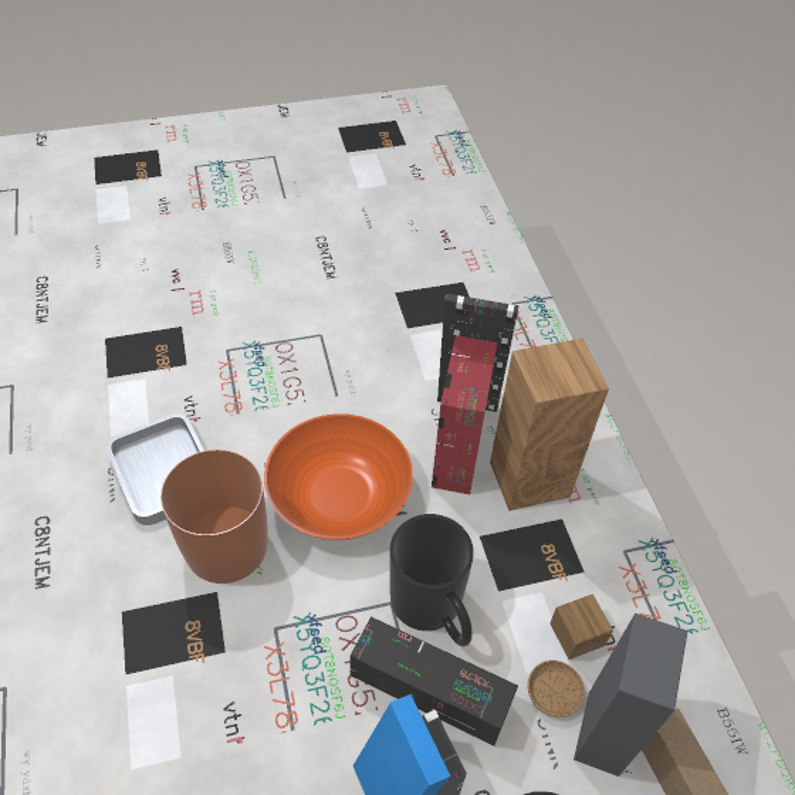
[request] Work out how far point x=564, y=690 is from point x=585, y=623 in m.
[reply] 0.07
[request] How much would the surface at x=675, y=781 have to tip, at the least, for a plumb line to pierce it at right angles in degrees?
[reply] 90
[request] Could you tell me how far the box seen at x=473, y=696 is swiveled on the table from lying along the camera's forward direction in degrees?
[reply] 67
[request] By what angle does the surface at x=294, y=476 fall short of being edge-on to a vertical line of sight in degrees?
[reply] 52
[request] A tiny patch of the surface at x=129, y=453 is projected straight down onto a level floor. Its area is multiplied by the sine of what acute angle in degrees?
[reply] 89
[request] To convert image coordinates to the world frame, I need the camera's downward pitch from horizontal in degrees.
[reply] 52
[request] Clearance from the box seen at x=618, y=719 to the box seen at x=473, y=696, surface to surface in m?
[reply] 0.07
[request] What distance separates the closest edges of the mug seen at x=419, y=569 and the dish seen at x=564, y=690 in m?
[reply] 0.07
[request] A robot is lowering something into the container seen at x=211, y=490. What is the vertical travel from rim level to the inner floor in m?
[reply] 0.10
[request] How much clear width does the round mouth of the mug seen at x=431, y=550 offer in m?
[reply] 0.07
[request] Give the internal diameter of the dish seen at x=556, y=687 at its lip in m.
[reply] 0.05
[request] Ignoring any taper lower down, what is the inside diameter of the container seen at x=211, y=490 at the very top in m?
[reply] 0.09
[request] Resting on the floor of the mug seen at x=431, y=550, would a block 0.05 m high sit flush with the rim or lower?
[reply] Yes
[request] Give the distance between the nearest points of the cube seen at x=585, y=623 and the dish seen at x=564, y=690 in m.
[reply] 0.01
